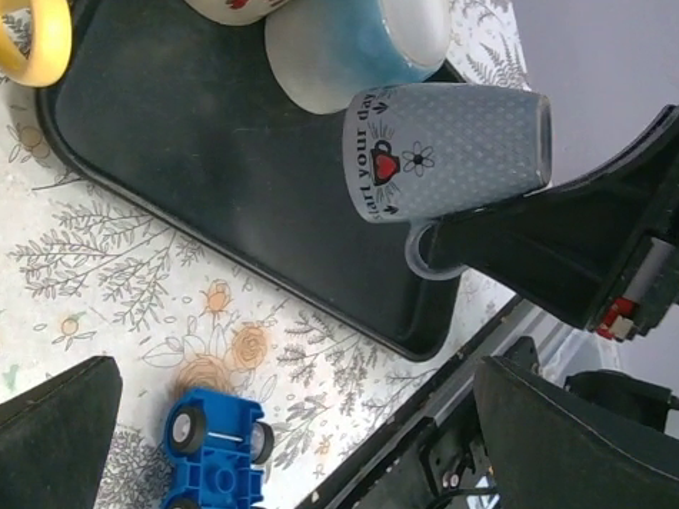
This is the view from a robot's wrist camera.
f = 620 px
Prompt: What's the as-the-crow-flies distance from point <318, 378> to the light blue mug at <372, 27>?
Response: They're about 22.5 cm apart.

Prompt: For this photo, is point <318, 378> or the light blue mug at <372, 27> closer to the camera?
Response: I'd say the light blue mug at <372, 27>.

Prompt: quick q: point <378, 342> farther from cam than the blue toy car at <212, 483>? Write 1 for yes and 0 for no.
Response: 1

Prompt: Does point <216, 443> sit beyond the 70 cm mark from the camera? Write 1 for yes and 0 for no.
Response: 0

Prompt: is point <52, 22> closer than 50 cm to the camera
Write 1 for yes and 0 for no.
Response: 1

